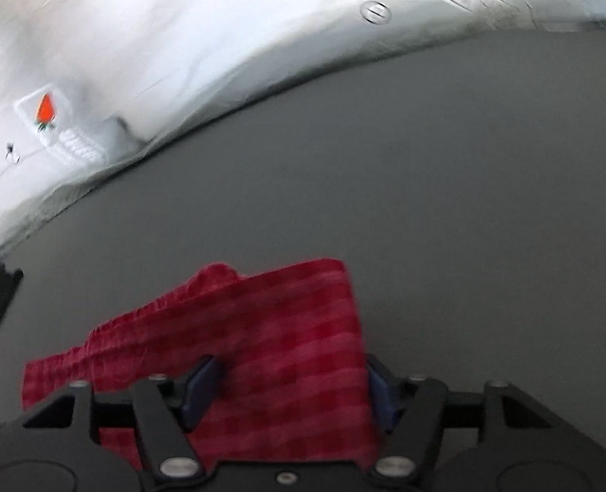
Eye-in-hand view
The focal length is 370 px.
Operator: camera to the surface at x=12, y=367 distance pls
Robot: Estimated at 13.5 in.
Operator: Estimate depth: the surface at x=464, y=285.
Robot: The surface at x=464, y=285 sits about 7.1 in away.
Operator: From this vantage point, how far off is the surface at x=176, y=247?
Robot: 12.5 in, roughly.
